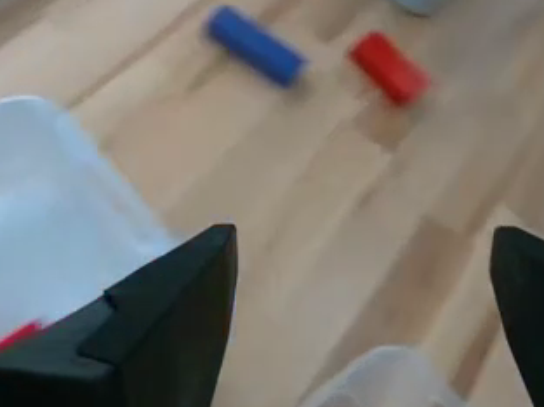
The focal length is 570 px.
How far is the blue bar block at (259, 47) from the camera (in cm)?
41.9
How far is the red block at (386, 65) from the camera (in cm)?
44.9
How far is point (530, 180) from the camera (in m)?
0.455
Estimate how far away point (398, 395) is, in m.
0.345
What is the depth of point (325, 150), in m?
0.407
